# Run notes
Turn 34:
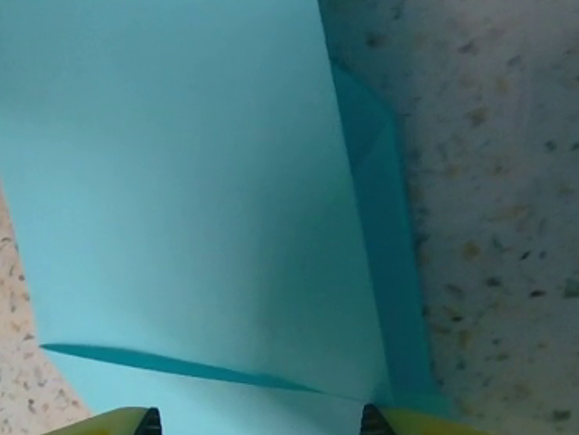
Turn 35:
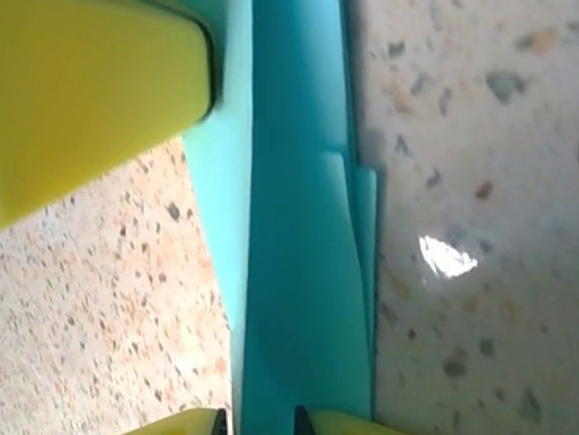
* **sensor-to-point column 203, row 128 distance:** 10.0 centimetres
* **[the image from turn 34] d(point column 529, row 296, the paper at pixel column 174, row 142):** 6.1 centimetres
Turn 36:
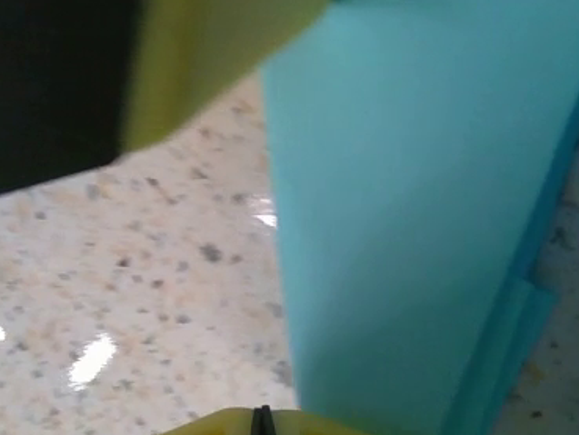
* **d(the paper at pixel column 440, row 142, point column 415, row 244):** 1.5 centimetres
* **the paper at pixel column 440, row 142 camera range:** 8.2 centimetres
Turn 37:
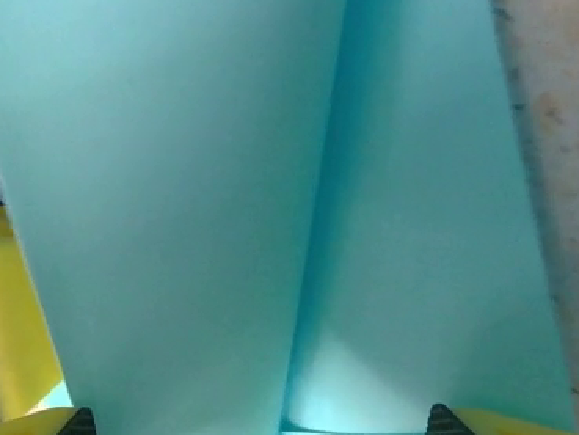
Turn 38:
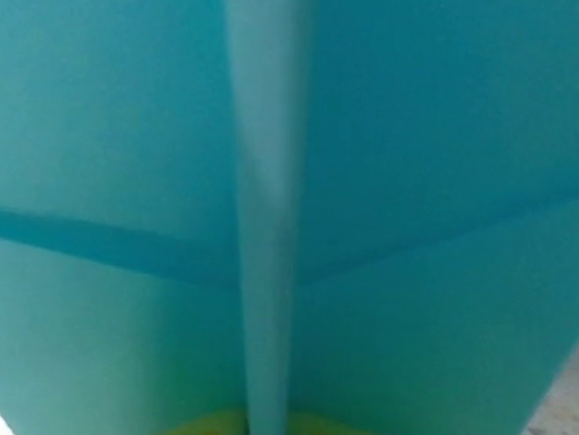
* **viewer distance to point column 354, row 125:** 8.1 centimetres
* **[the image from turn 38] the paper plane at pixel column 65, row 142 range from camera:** 8.0 centimetres
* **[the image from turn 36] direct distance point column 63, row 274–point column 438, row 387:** 8.4 centimetres
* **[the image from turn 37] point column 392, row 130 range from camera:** 10.1 centimetres
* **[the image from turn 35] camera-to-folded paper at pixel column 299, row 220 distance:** 8.8 centimetres
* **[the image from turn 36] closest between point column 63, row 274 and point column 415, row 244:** Point column 415, row 244
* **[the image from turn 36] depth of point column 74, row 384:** 14.0 centimetres
